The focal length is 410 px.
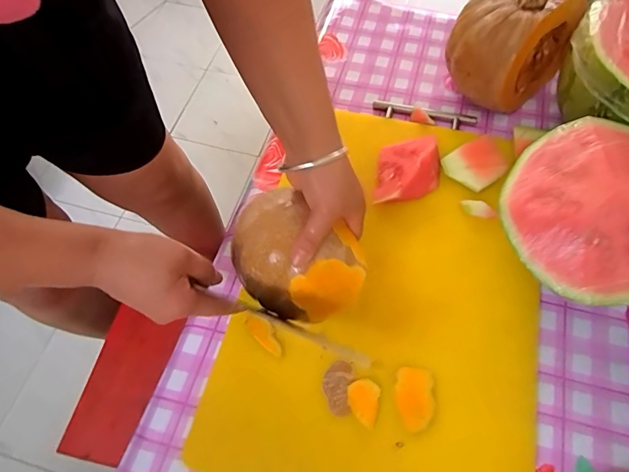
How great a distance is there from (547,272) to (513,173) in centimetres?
11.9

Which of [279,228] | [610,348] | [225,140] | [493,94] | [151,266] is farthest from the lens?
[225,140]

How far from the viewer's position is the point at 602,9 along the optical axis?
17.35 inches

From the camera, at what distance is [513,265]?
46.5 centimetres

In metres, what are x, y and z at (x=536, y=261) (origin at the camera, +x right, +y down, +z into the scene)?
(0.229, 0.027, 0.409)

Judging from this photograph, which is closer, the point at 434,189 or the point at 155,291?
the point at 155,291

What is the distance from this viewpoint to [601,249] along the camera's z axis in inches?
15.15

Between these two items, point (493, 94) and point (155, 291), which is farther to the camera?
point (493, 94)

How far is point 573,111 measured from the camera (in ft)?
1.59

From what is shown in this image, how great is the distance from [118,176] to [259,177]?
22.0 centimetres

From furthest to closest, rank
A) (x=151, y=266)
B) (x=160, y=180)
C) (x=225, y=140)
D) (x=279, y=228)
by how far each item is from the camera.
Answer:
(x=225, y=140)
(x=160, y=180)
(x=279, y=228)
(x=151, y=266)

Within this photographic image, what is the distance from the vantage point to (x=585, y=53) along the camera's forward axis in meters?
0.45

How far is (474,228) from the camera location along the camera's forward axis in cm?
49.5

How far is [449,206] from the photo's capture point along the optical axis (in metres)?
0.52

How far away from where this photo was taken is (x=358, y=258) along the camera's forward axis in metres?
0.41

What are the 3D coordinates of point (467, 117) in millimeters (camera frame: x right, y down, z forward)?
(222, -172, 579)

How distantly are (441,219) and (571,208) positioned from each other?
0.494 feet

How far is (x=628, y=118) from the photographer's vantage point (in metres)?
0.43

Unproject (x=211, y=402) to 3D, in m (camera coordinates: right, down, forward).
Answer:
(-0.107, 0.174, 0.432)

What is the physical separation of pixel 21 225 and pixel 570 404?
1.723 feet

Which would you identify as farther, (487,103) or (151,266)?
(487,103)

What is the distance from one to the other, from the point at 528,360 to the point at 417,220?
206 mm

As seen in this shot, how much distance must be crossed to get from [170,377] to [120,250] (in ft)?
0.60
